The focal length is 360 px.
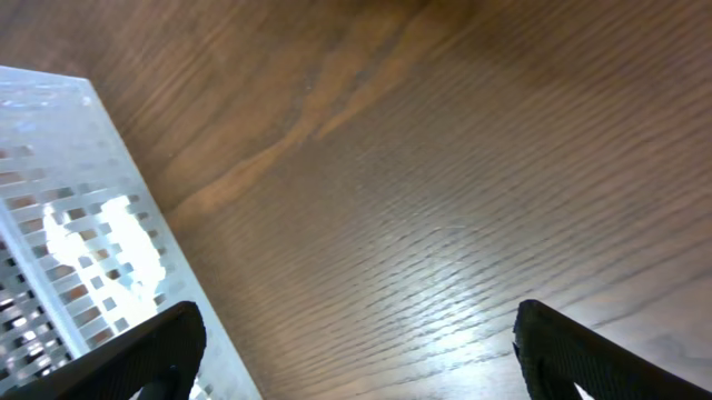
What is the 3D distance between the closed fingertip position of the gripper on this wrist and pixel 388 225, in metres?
0.117

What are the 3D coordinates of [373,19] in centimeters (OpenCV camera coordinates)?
(1.0, -9.2, 18.4)

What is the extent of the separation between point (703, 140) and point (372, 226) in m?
0.158

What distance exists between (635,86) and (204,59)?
226 mm

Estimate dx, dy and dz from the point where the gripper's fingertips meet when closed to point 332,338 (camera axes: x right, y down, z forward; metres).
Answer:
(-0.014, 0.059, 0.146)

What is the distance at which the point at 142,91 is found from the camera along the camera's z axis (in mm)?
236

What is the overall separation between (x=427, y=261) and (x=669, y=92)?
0.135 meters

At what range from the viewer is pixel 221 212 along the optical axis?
0.792 feet

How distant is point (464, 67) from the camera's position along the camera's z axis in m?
0.177

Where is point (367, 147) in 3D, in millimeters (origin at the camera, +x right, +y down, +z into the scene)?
(8, -29, 201)

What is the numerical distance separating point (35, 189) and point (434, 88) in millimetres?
220

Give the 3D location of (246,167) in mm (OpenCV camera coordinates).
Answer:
(-67, -20, 227)

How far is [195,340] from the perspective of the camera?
9.1 centimetres

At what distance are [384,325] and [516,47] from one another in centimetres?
17.1

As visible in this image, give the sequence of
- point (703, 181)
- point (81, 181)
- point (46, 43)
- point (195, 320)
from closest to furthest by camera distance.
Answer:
1. point (195, 320)
2. point (703, 181)
3. point (81, 181)
4. point (46, 43)

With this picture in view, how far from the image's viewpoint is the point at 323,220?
0.722 ft

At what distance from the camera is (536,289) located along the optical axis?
0.193 meters

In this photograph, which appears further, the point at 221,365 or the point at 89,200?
the point at 221,365

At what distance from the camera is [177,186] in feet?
0.811

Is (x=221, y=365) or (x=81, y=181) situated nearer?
(x=81, y=181)

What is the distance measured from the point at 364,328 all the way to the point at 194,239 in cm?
13.3

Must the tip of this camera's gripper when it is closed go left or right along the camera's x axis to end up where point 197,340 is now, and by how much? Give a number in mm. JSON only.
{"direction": "left", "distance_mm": 40}

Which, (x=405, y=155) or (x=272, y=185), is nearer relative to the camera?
(x=405, y=155)

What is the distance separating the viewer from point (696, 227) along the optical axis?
6.47 inches

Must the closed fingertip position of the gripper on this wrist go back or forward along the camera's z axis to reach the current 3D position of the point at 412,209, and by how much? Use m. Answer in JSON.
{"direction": "forward", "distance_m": 0.108}

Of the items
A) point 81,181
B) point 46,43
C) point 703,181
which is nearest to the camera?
point 703,181

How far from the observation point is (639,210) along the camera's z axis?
0.169 m
